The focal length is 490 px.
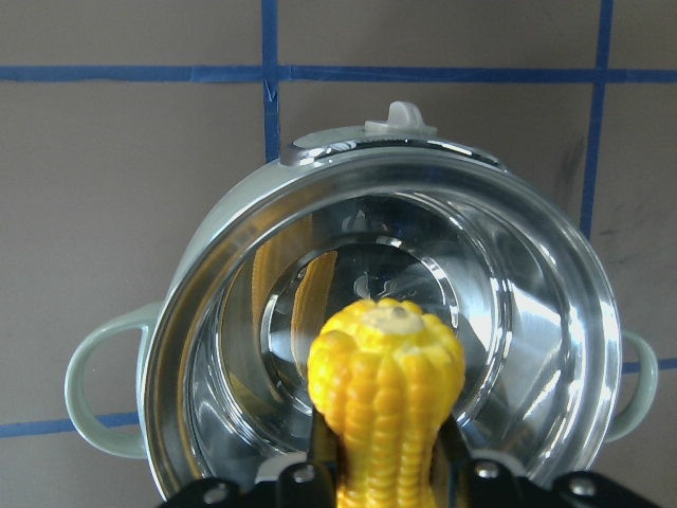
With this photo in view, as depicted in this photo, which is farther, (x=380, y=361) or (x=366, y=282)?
(x=366, y=282)

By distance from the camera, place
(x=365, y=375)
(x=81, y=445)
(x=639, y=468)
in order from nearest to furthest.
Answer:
(x=365, y=375)
(x=81, y=445)
(x=639, y=468)

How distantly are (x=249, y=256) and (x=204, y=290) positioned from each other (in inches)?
0.96

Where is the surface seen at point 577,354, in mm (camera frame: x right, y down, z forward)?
(127, 55, 266)

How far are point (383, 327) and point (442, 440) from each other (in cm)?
3.4

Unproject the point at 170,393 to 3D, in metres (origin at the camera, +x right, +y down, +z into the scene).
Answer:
(-0.079, 0.064, 0.223)

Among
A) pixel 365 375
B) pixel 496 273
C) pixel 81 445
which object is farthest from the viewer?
pixel 81 445

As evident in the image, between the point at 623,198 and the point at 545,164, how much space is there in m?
0.074

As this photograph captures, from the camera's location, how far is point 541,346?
28.8 centimetres

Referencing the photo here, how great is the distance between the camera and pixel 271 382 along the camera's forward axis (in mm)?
326

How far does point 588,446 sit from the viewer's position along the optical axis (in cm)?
26.6

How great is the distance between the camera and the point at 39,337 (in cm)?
33.6

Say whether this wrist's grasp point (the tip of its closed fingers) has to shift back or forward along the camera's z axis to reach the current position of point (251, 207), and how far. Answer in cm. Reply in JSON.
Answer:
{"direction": "forward", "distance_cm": 4.6}

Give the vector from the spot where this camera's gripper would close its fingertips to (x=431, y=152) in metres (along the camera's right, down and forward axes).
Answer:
(0.028, -0.103, 0.059)

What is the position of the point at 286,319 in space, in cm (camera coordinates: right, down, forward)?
(-3.7, 4.3, 32.1)

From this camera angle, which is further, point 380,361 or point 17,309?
point 17,309

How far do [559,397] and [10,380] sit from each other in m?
0.360

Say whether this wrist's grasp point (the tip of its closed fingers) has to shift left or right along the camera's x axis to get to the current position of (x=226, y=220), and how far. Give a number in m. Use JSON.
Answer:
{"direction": "left", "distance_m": 0.061}

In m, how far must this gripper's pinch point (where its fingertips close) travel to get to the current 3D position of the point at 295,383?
0.179

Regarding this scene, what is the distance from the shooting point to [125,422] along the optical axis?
358mm

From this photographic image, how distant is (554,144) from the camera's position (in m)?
0.365

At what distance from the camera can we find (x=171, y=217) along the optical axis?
0.333 meters

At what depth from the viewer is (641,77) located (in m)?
0.364

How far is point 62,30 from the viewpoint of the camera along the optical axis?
29.9cm

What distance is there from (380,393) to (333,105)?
0.815 ft

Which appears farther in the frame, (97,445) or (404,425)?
(97,445)
